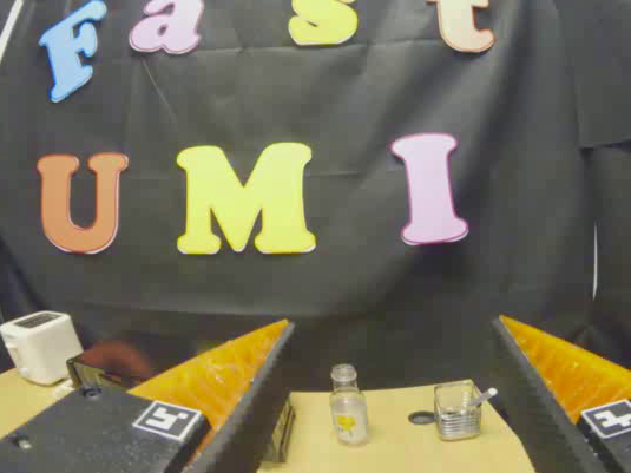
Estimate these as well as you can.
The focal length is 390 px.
Q1. Is the utensil near (459, 409) nearer to the camera than the surface at (91, 86), or the other way round?
A1. The utensil near (459, 409).

Q2. Quick sanity check: the surface at (346, 156) more than 50 cm out from the camera? Yes or no?
A2. Yes.

Q3. How far back from the lens is the surface at (133, 253)?
A3. About 95.2 cm.

Q4. Find out if the surface at (157, 145) is farther than 40 cm from the camera
Yes or no?
A4. Yes.

Q5. Find the distance between the surface at (507, 15) and the camera.
A5. About 85.3 cm.

